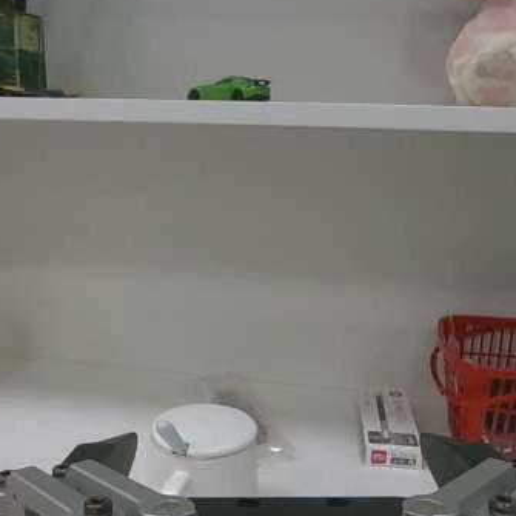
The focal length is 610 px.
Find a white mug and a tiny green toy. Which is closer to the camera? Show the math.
White mug: at (204, 444), depth ≈ 45.7 cm
Tiny green toy: at (234, 88), depth ≈ 54.4 cm
Depths: 45.7 < 54.4
Closer: white mug
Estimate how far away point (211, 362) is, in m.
0.82
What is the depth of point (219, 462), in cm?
45.0
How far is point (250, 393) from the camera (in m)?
0.76
